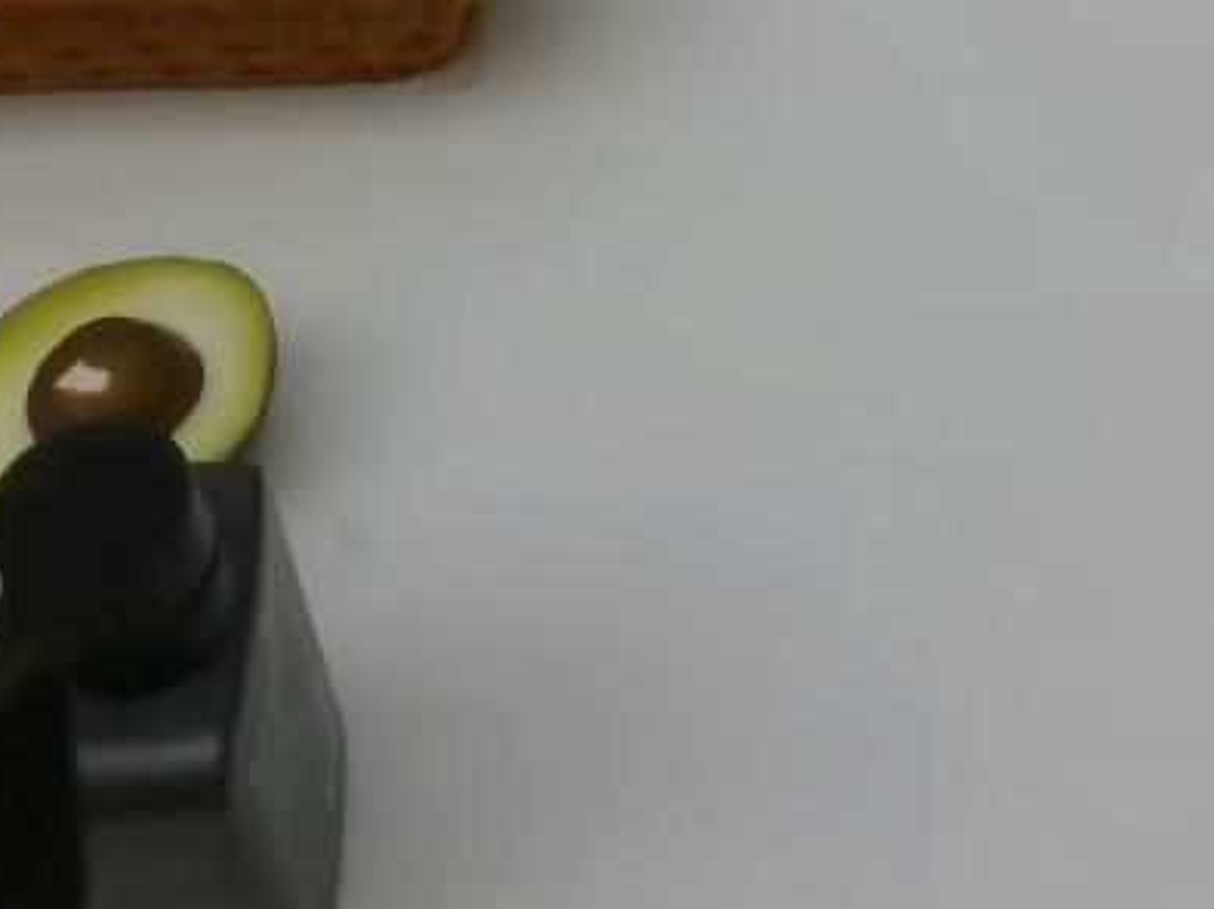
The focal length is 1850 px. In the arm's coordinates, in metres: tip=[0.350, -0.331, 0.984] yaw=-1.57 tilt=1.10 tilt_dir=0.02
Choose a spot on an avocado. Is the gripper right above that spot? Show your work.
Avocado: pixel (155, 343)
Going straight down, the gripper lands: below the image
Offset right in the image ≈ -0.124 m
Offset up in the image ≈ 0.210 m
Image right, in the arm's axes = (cos(yaw), sin(yaw)) = (cos(-1.57), sin(-1.57)) = (0.001, -1.000)
Image up, in the arm's axes = (-sin(yaw), cos(yaw)) = (1.000, 0.001)
Move = offset right × image right + offset up × image up = -0.124 × (0.001, -1.000) + 0.210 × (1.000, 0.001) = (0.210, 0.124) m
New position = tip + move = (0.350, -0.331) + (0.210, 0.124) = (0.560, -0.207) m
Length of the move = √(0.210² + 0.124²) = 0.244 m
Lined up (within 0.02 m)? 0.244 ≥ 0.02, so no
